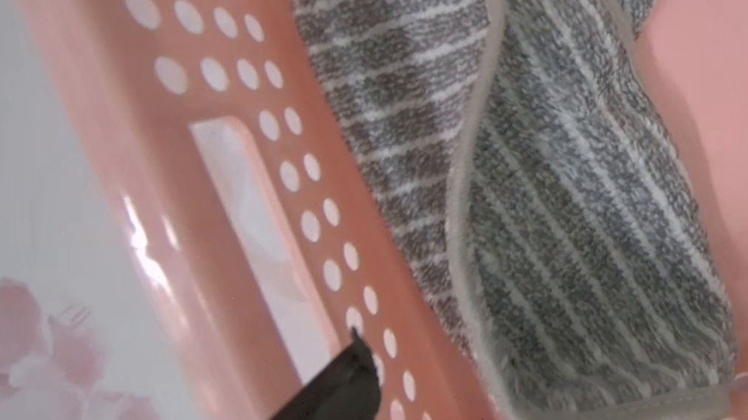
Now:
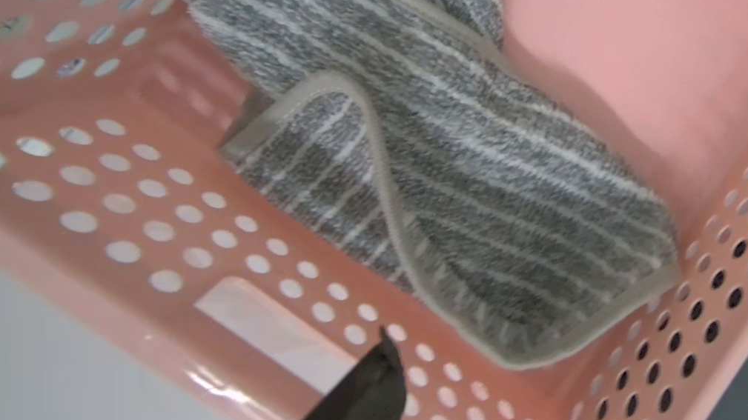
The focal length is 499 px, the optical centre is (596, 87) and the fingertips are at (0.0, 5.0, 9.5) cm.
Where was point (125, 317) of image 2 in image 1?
[108, 90]
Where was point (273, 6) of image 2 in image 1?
out of view
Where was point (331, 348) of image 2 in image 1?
[302, 276]
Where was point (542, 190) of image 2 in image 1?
[609, 219]
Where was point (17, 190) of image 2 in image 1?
out of view
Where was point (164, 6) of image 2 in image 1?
out of view
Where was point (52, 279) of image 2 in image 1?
out of view
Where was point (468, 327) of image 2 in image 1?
[483, 338]
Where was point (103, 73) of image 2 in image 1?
out of view
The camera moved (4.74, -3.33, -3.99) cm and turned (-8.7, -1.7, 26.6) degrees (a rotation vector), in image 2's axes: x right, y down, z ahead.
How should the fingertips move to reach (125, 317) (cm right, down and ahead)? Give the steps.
Match in image 1: (108, 90)
Lens distortion: small, but non-square pixels can throw off triangulation
Depth ≈ 14.0 cm
Right of the camera ≈ -13.3 cm
Down from the camera ≈ 6.1 cm
Offset = (right, down, depth) − fingertips = (-13.3, 6.1, 14.0) − (0.0, 5.0, 9.5) = (-13.3, 1.1, 4.5) cm
Is that point where the fingertips would close? no
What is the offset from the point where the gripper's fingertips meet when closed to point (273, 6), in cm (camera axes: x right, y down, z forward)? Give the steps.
Match in image 1: out of view, so can't triangulate
Depth ≈ 19.6 cm
Right of the camera ≈ -12.7 cm
Down from the camera ≈ -3.0 cm
Offset = (right, down, depth) − fingertips = (-12.7, -3.0, 19.6) − (0.0, 5.0, 9.5) = (-12.7, -8.0, 10.1) cm
Is that point where the fingertips would close? no
